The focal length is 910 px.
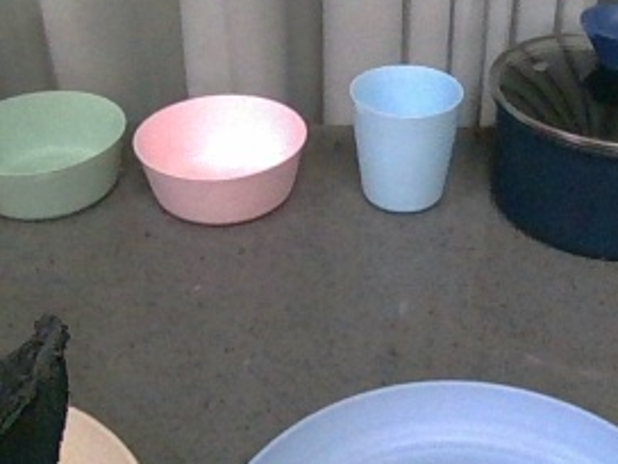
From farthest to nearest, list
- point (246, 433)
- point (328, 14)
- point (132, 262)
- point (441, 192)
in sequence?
point (328, 14), point (441, 192), point (132, 262), point (246, 433)

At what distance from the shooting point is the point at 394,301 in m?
0.543

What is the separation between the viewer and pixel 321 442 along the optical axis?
42.3 cm

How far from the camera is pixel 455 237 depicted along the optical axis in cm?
59.6

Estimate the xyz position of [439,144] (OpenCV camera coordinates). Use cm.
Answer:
(8.6, -5.8, 59.2)

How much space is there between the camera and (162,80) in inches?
29.05

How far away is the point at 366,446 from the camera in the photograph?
0.429m

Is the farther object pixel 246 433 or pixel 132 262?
pixel 132 262

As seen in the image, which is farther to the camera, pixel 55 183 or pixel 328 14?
pixel 328 14

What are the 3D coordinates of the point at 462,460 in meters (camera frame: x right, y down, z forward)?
(0.072, 0.106, 0.429)

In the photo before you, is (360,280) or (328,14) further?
(328,14)

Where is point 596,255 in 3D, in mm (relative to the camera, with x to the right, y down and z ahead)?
(184, 15, 570)

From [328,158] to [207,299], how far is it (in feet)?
0.589

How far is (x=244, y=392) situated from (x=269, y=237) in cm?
13.9

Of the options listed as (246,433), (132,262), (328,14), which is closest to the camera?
(246,433)

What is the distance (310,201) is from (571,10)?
0.795 ft

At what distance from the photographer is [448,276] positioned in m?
0.562

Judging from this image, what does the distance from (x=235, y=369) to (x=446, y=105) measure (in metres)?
0.235

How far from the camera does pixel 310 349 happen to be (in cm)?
51.2

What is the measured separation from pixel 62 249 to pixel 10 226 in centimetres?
4.9

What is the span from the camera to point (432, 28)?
667mm

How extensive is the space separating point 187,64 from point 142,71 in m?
0.051

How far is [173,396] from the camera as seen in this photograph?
19.12 inches
